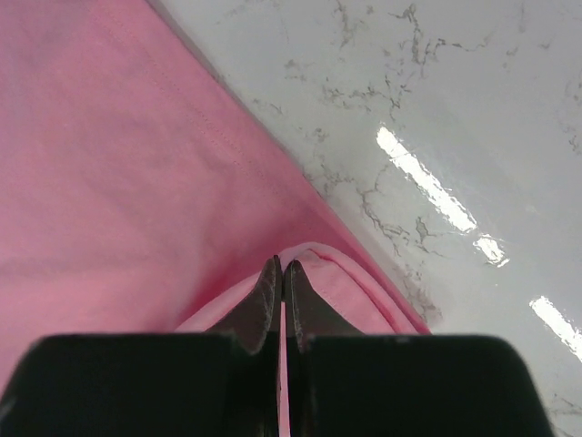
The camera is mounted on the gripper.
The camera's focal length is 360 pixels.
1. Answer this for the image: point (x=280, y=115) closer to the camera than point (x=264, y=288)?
No
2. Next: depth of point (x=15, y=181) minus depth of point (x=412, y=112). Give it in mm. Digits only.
40
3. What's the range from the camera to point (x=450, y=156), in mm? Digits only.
167
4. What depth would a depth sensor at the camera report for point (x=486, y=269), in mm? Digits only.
181
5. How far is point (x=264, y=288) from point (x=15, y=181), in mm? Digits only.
183
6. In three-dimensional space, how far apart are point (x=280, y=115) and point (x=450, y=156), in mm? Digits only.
83
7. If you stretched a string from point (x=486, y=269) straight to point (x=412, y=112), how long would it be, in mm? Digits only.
89
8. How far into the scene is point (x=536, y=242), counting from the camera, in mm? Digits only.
173
